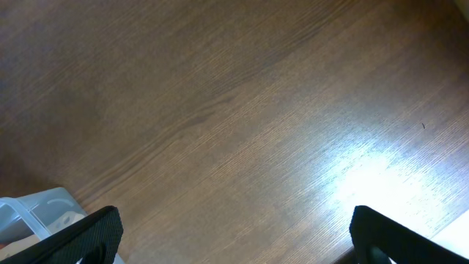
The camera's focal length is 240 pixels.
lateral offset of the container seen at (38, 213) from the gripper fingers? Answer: About 234 mm to the left, I think.
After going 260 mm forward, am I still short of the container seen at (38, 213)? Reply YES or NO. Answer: NO
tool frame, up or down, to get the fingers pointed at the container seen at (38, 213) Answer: You'd move down.
